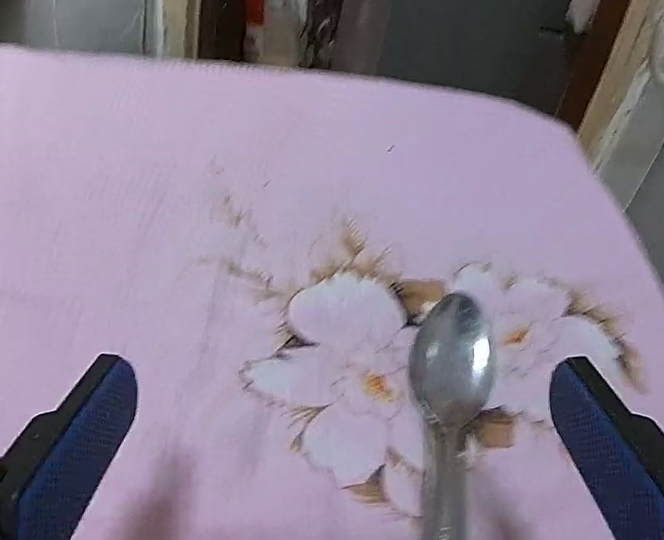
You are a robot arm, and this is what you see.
Judging from the image, how far is the printed white flower motif at x=352, y=352 from the plain grey metal spoon at x=450, y=436? I need it in cm. Use a full sentence.
The straight-line distance between the printed white flower motif at x=352, y=352 and the plain grey metal spoon at x=450, y=436 is 5.3 cm.
What's the camera's distance to pixel x=634, y=397? I need it in cm. Use a full sentence.
The camera is separated from pixel x=634, y=397 by 20.9 cm.
The printed white flower motif at x=352, y=352 and pixel x=381, y=6: which is further from the camera? Use a full sentence.
Between the printed white flower motif at x=352, y=352 and pixel x=381, y=6, the more distant from the lens is pixel x=381, y=6.
Estimate depth: the plain grey metal spoon at x=450, y=436. I need it in cm. Use a full sentence.
The distance from the camera to the plain grey metal spoon at x=450, y=436 is 18.8 cm.
For pixel x=310, y=77 and pixel x=390, y=420, which is farther from the camera? Use a full sentence.
Between pixel x=310, y=77 and pixel x=390, y=420, the greater distance from the camera belongs to pixel x=310, y=77.
Pixel x=277, y=405 is how far from the camera? I need it in cm. Use a full sentence.
By my estimate, pixel x=277, y=405 is 18.9 cm from the camera.
Judging from the image, how far is pixel x=390, y=420 from pixel x=551, y=294? I need it in cm. Use a full sentence.
In the real scene, pixel x=390, y=420 and pixel x=551, y=294 are separated by 11.5 cm, point to point.
Find the depth of pixel x=551, y=294. I need it in cm. Use a full sentence.
Looking through the camera, pixel x=551, y=294 is about 24.8 cm away.
